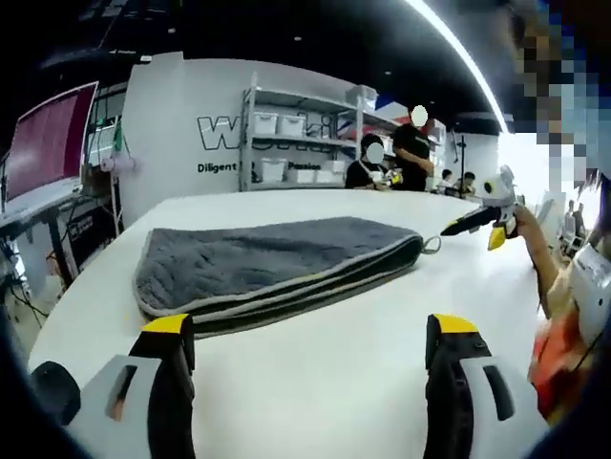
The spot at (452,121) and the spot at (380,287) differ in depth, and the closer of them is the spot at (380,287).
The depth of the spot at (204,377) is 0.10 metres.
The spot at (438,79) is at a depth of 2.28 metres.
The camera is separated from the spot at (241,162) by 2.55 metres.
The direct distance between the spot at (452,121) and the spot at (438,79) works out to 2.36 metres.
